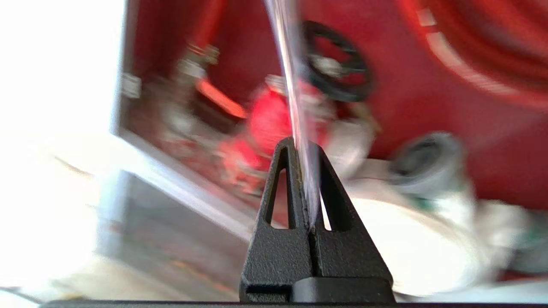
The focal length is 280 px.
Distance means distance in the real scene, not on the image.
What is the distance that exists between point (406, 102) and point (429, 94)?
0.030 meters

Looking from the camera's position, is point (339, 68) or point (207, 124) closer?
point (339, 68)

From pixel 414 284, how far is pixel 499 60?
404 millimetres

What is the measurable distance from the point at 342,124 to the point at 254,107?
0.122 metres

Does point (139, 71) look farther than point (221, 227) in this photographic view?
No

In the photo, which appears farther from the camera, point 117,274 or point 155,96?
point 117,274

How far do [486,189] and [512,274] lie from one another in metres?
0.132

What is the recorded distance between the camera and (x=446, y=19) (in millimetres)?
246

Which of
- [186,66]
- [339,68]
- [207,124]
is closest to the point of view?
[339,68]

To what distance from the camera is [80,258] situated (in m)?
1.090

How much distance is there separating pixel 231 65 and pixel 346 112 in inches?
7.06

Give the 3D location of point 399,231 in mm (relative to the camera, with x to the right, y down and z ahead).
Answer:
(191, 120, 427)

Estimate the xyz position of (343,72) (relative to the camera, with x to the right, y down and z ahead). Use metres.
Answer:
(0.075, -0.090, 0.309)

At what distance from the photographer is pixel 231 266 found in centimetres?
62.8

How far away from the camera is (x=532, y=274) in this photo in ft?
1.368

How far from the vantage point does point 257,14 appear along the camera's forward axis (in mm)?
356

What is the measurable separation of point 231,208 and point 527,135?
44.1 cm

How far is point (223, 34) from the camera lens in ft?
1.219

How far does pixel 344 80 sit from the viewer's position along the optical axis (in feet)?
1.016

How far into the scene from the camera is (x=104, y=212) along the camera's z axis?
65.1 cm

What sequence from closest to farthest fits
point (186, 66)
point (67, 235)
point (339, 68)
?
point (339, 68)
point (186, 66)
point (67, 235)

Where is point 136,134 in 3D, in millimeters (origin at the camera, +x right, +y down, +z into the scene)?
(-218, -31, 437)

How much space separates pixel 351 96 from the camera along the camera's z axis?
29.3 cm
